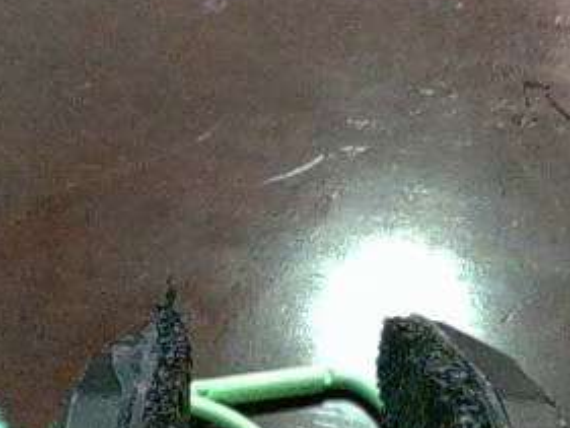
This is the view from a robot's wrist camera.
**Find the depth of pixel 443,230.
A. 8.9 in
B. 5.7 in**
B

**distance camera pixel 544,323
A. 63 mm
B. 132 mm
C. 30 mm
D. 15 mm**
B

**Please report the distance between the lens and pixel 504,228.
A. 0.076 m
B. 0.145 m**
B

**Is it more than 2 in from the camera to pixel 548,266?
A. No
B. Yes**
B

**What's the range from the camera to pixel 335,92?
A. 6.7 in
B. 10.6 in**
A

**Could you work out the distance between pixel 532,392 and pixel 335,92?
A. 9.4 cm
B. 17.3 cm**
A

